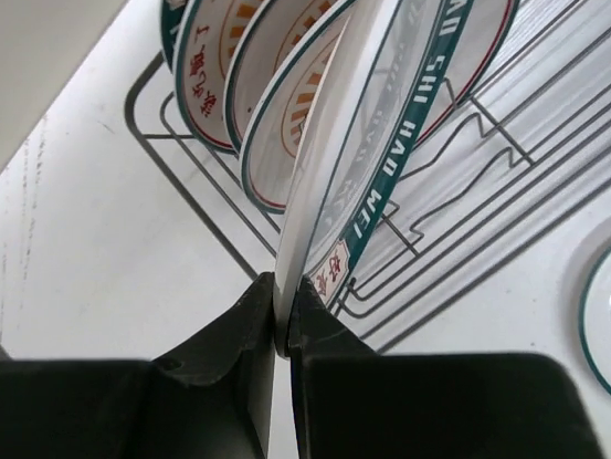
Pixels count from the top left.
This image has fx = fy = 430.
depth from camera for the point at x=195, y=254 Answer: 428 mm
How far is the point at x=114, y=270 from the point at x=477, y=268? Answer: 359 mm
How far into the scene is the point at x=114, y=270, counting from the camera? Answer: 453 mm
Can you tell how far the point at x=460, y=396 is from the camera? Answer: 32 mm
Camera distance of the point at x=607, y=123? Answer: 328 mm
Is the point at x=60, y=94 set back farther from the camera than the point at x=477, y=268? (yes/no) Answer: yes
